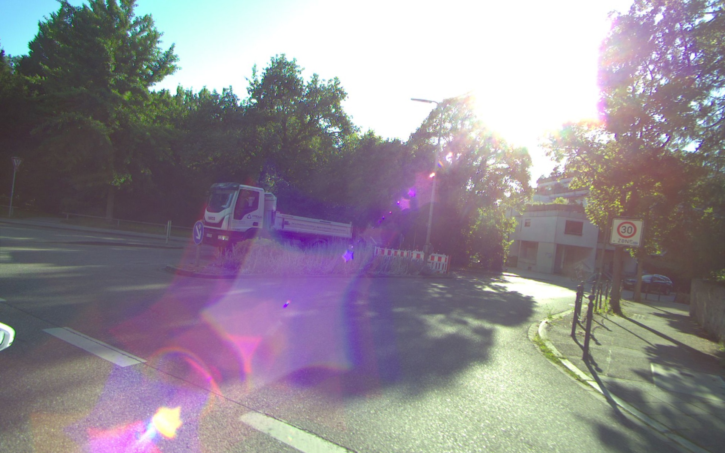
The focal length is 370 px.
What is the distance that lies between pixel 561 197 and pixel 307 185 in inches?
1037

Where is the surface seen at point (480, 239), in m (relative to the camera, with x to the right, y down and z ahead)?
(9.29, 0.20, 29.76)

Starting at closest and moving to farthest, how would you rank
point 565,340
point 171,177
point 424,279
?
1. point 565,340
2. point 424,279
3. point 171,177

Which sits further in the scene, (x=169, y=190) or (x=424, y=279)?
(x=169, y=190)

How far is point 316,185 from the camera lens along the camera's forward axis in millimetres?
28969

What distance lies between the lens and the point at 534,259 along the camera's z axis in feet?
151

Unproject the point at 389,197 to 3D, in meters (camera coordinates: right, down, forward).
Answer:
(1.68, -2.47, 24.68)

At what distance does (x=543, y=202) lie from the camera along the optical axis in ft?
160

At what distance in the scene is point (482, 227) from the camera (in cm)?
2994

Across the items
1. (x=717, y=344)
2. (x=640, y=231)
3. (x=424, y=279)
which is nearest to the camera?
(x=717, y=344)

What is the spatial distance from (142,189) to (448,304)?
2677 cm

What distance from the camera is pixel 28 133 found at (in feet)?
68.2

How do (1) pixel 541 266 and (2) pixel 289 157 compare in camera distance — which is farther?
(1) pixel 541 266

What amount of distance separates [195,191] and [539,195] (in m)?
41.0

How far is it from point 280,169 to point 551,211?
29.3 m

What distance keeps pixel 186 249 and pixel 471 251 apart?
23162 millimetres

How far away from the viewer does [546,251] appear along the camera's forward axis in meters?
40.6

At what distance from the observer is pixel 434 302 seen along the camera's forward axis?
1057 centimetres

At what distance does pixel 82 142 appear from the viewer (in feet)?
69.7

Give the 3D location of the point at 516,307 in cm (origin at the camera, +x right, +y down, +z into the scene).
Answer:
(486, 216, 1190)

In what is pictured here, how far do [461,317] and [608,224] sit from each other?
888 cm

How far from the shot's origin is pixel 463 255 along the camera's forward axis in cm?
3140

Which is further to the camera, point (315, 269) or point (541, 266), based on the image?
point (541, 266)
